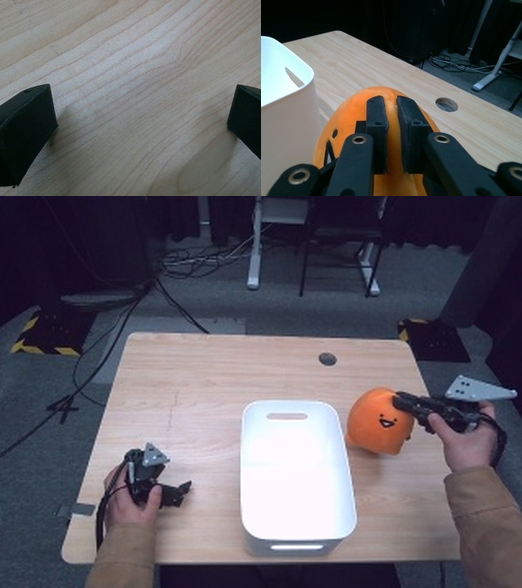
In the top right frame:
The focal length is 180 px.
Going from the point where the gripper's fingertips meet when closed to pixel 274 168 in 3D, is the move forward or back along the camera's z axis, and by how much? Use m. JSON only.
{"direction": "forward", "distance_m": 0.081}

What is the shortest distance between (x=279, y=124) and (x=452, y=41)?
7.529ft

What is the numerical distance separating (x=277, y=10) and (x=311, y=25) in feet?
0.925

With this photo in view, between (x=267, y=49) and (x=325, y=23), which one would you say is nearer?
(x=267, y=49)

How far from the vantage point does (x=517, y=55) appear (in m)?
1.677

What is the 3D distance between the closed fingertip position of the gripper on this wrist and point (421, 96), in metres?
0.324

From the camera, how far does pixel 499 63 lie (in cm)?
179.5

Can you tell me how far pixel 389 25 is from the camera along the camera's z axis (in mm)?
1773

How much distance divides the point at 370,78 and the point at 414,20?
135.5cm

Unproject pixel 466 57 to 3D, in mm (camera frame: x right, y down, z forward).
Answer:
(877, -479, 2193)

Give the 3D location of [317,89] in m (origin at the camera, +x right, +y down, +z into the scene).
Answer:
(-0.176, -0.020, 0.407)

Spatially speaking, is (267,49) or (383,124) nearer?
(383,124)

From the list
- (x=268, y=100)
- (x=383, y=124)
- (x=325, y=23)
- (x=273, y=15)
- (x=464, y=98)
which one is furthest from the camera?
(x=325, y=23)

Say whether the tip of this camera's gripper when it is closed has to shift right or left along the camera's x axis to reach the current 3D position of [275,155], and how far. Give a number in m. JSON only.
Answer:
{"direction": "left", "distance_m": 0.127}

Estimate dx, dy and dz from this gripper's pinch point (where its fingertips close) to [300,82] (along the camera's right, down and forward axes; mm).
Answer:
(-135, -29, 142)

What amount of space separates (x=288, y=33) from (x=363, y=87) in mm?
1287

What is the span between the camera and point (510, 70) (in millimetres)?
1974

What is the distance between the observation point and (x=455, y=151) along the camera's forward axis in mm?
64

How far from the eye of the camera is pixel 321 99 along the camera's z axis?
0.381 metres

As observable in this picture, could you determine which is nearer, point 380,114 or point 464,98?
point 380,114

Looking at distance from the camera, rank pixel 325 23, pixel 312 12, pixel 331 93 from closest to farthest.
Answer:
pixel 331 93
pixel 312 12
pixel 325 23

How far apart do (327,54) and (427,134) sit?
0.543m

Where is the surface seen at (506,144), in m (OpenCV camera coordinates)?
(0.210, 0.087, 0.347)

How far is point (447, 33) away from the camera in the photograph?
2.078 meters

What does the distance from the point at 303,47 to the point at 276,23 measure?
0.967 meters

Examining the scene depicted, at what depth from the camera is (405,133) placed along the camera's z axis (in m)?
0.082

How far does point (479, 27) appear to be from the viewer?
2032mm
